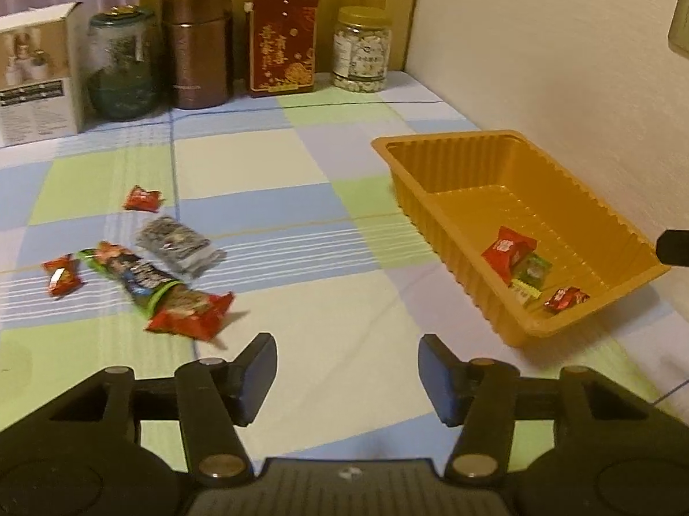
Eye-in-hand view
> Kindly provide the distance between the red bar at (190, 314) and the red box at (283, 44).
It's about 48.0 centimetres.
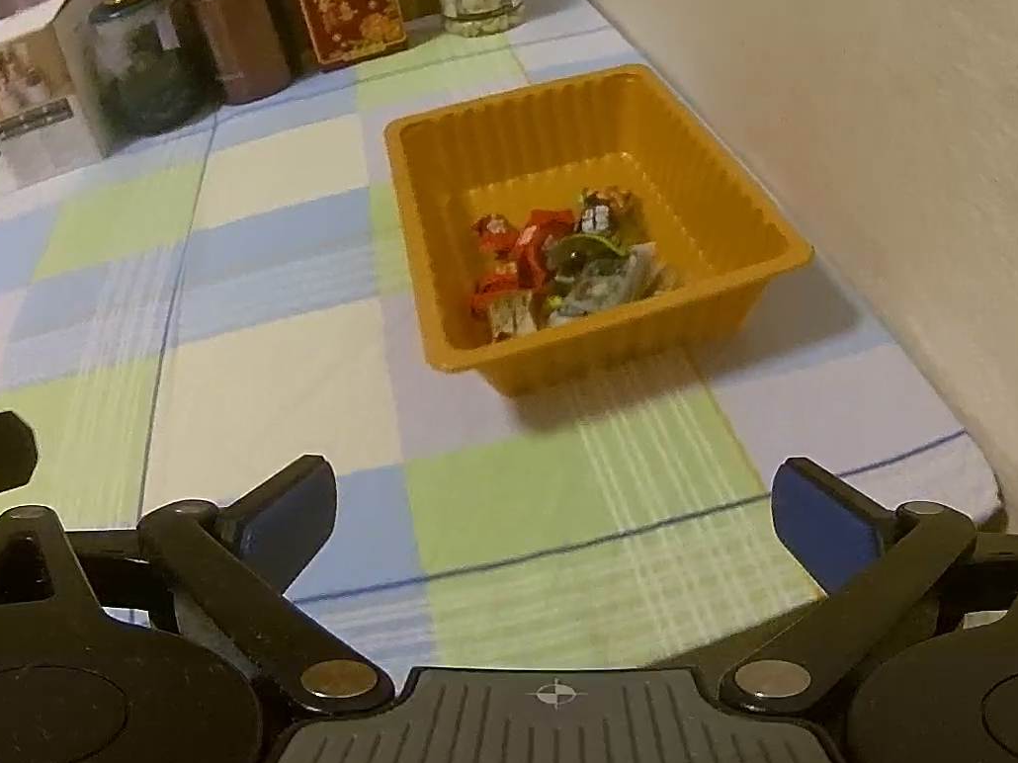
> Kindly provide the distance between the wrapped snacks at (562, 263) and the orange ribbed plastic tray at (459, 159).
It's about 15.3 centimetres.
